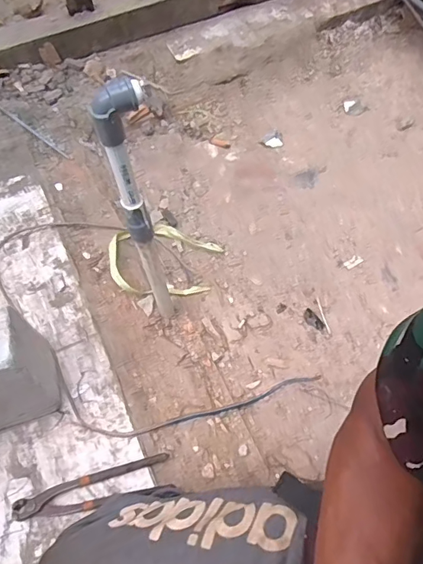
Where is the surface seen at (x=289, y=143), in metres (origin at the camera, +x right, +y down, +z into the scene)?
(0.183, -0.324, 1.079)

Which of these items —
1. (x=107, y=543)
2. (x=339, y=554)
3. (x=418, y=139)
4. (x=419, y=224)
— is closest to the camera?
(x=339, y=554)

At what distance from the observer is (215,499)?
498mm

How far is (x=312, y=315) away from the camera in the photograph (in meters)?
0.839

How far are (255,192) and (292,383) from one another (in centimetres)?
43.7

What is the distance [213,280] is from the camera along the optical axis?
907 mm

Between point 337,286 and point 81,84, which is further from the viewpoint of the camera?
point 81,84

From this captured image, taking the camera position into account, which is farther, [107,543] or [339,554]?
[107,543]

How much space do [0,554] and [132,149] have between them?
847mm

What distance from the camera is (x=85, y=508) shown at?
633mm

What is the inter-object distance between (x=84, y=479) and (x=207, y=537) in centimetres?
27.5

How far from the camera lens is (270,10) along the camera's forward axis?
123.0 cm

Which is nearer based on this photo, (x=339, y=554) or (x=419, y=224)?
(x=339, y=554)

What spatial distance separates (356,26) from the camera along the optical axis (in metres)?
1.240

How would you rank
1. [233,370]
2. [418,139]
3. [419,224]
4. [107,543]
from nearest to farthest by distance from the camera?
1. [107,543]
2. [233,370]
3. [419,224]
4. [418,139]

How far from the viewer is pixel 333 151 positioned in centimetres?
104.9

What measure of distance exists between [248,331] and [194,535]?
428 millimetres

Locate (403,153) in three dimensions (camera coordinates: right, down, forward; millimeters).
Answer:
(430, -287, 1032)

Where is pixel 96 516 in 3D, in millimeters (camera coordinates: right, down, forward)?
(-140, 286, 558)

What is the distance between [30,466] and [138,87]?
1.815 feet

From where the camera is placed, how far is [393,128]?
108.9 cm

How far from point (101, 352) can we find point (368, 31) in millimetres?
1100

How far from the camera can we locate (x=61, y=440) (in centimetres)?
69.4
